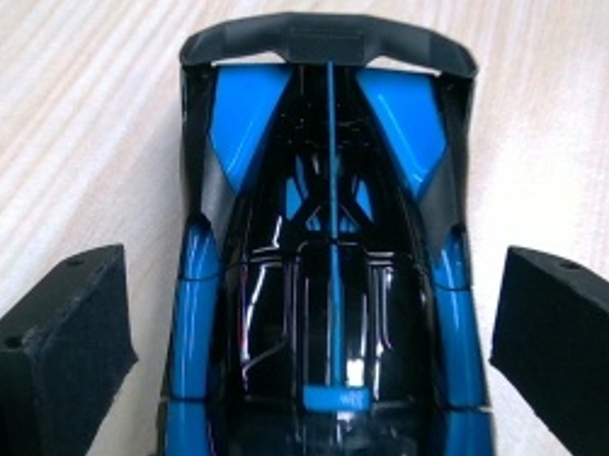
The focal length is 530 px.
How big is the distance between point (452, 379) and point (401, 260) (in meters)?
0.02

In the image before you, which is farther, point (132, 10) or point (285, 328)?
point (132, 10)

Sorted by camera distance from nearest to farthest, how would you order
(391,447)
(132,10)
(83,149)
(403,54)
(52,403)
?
(52,403), (391,447), (403,54), (83,149), (132,10)

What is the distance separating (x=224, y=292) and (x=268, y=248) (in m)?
0.01

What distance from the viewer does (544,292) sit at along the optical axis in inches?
3.11

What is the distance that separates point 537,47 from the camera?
6.84 inches

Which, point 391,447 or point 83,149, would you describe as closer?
point 391,447

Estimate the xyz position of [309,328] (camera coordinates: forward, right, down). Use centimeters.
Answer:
(8.9, 0.1, 1.7)

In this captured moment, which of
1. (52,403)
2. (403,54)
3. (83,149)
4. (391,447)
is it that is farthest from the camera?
(83,149)

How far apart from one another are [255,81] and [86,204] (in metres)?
0.06

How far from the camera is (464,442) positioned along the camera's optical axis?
8.9 centimetres

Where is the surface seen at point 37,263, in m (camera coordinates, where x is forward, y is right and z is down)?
(0.130, -0.069, 0.009)

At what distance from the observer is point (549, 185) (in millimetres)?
153

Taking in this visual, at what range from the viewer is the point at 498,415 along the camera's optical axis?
0.413ft

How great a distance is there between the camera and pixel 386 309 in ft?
0.30

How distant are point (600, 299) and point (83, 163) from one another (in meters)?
0.13

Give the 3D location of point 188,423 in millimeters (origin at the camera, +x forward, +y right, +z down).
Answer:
(86, -20, 33)

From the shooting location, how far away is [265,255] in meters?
0.10

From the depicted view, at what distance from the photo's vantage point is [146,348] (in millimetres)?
124

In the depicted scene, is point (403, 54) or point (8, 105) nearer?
point (403, 54)

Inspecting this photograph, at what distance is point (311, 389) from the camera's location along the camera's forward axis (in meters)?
0.09

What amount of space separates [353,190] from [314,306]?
0.98 inches
